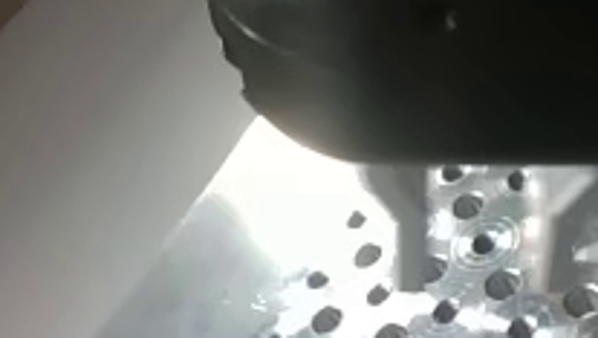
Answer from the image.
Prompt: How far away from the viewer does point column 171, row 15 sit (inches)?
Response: 80.8

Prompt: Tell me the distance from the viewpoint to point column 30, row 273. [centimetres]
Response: 161.8

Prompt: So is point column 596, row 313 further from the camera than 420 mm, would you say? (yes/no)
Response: No.

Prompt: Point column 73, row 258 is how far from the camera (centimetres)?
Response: 158.0

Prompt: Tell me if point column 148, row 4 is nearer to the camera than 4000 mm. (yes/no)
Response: Yes.

